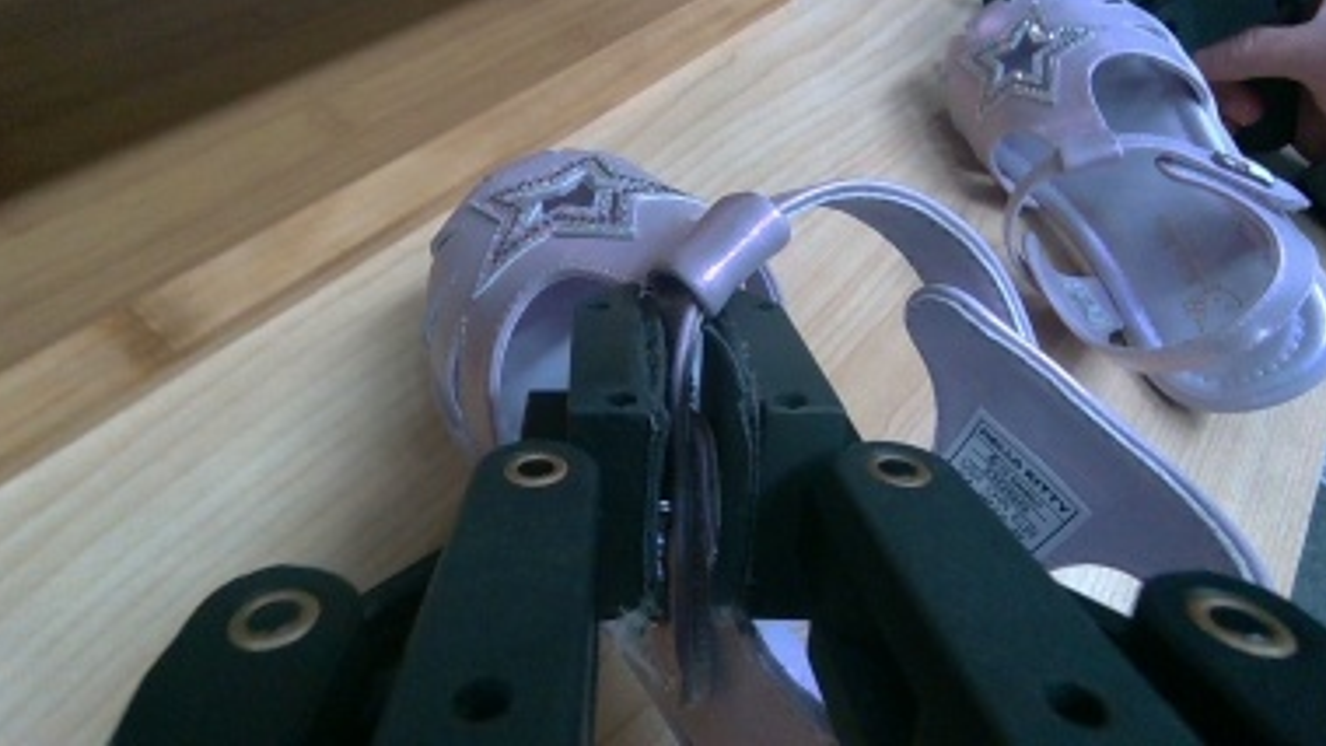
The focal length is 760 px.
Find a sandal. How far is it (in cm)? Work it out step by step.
Position in the image: (1159, 246)
Opposite edges: (981, 11), (1293, 394)
Apparent size = sqrt((1293 - 981)^2 + (394 - 11)^2) = 494 px
Real size ≈ 16.8 cm
Depth = focal length * real size / apparent size = 760 * 16.8 / 494 = 25.8 cm
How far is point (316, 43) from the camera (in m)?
0.278
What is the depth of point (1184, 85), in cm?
25.6
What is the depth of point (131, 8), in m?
0.272
